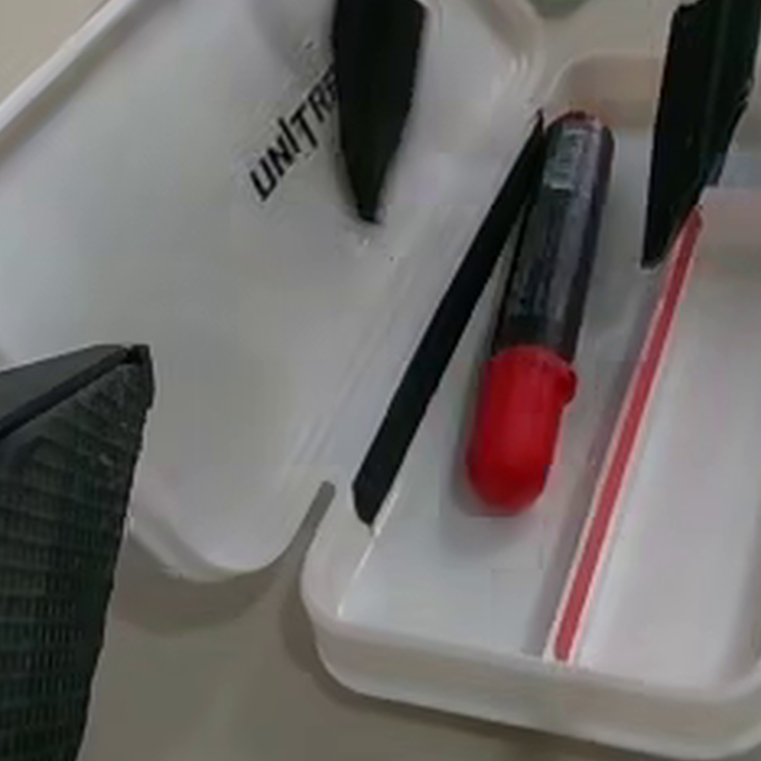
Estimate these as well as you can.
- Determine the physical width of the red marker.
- about 1.6 centimetres
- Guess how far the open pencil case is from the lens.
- about 22.2 centimetres
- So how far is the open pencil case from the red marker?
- about 7.6 centimetres
